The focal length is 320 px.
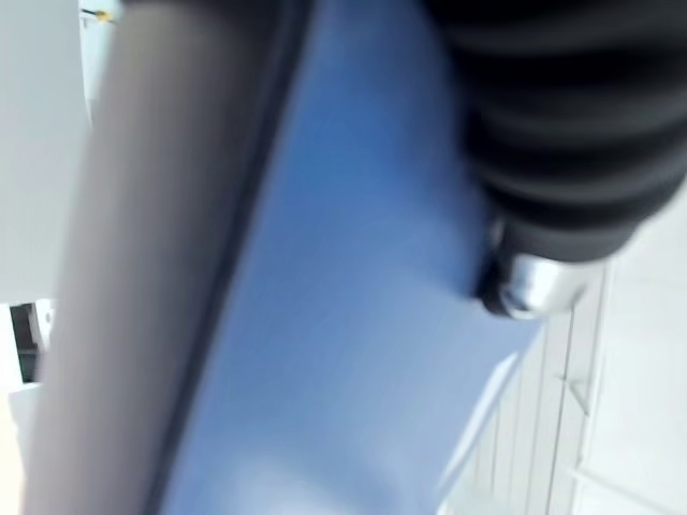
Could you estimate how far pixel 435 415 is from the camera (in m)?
0.113

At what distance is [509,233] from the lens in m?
0.075

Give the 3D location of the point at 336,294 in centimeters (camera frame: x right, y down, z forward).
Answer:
(-0.3, 0.5, 6.2)

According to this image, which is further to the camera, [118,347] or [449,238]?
[449,238]

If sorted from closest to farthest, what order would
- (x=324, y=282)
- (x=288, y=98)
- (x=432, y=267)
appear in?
1. (x=288, y=98)
2. (x=324, y=282)
3. (x=432, y=267)

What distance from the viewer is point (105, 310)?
0.053 meters

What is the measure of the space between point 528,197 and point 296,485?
0.271 feet

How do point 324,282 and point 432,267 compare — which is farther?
point 432,267

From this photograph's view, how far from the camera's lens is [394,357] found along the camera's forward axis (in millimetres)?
85

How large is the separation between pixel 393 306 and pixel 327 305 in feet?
0.066

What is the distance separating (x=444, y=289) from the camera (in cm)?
8.7

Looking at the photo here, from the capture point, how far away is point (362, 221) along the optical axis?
0.059 metres

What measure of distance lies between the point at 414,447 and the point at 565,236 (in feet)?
0.289

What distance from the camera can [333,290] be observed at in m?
0.060

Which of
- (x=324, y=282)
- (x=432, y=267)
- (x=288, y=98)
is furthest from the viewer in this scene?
(x=432, y=267)

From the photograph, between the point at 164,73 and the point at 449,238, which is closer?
the point at 164,73

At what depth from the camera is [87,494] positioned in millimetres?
54

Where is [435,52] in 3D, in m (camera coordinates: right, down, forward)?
(0.011, -0.029, 0.044)

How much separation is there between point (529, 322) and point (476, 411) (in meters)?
0.041

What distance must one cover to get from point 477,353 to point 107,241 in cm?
10.7

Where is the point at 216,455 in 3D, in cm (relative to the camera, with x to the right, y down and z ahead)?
(-2.3, 3.2, 5.6)

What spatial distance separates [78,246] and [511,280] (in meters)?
0.096

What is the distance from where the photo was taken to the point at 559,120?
49 millimetres
